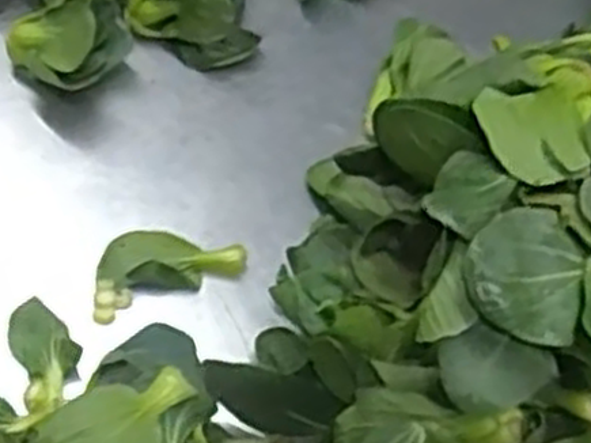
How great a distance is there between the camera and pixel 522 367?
471mm

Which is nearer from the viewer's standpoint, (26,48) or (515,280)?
(515,280)

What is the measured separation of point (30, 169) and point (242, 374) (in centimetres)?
25.2

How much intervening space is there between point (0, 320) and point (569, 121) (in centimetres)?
36.7

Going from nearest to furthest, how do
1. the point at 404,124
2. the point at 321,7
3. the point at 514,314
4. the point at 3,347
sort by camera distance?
the point at 514,314
the point at 404,124
the point at 3,347
the point at 321,7

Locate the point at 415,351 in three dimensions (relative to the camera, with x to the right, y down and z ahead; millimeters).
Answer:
(63, 69, 543)

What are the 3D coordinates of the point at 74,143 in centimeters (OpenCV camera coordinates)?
(-16.5, -5.9, 73.8)

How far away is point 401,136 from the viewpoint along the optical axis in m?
0.524

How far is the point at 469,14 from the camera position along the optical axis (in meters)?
0.901

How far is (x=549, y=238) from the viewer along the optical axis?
0.476 metres

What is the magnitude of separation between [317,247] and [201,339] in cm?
10.5

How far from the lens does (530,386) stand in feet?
1.541

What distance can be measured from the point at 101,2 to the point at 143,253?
0.215 m

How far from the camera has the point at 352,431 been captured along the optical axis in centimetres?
52.4

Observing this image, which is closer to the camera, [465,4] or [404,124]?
[404,124]

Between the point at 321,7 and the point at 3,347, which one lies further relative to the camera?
the point at 321,7

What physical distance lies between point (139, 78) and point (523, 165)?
37.7 centimetres

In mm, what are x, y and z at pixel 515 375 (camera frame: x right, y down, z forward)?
(99, 70, 470)

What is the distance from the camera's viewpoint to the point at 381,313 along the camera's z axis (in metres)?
0.558

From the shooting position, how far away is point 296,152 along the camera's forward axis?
76.5 cm

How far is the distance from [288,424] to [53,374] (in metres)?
0.151

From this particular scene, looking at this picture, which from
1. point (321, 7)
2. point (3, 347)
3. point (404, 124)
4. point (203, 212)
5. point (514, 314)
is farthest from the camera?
point (321, 7)

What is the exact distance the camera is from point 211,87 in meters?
0.788
